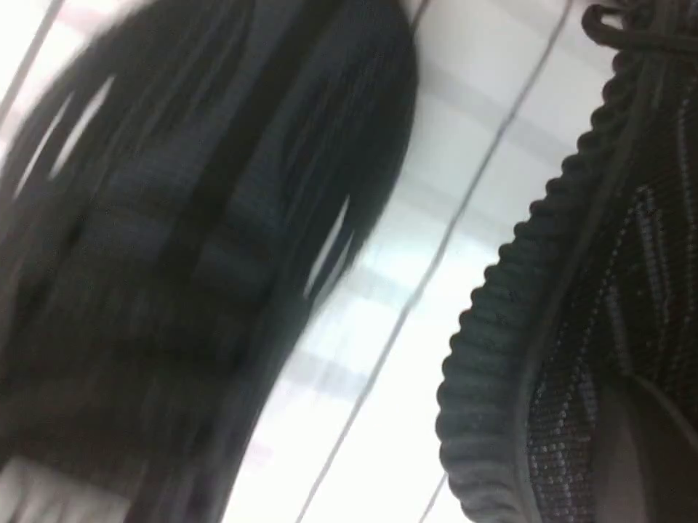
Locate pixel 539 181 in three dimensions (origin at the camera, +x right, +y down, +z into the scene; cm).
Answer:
(7.6, -3.2, 25.8)

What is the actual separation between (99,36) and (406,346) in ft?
0.498

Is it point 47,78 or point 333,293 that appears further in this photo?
point 333,293

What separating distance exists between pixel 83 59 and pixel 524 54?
15.4 cm

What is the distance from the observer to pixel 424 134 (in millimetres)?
244

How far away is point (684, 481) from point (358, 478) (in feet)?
0.649

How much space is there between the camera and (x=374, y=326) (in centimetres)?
25.3

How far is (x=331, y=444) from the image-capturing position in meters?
0.258

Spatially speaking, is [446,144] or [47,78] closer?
[47,78]

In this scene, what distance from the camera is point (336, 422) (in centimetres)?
25.7

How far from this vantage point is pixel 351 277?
247 mm

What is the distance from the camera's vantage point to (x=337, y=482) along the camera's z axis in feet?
0.858

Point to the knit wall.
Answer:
(652, 290)

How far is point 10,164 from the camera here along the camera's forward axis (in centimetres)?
21.0

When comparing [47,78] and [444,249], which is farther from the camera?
[444,249]

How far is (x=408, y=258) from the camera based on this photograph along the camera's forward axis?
25.1 centimetres

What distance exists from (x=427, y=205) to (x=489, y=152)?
0.105ft

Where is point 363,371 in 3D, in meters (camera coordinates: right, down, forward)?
(0.006, 0.043, 0.255)
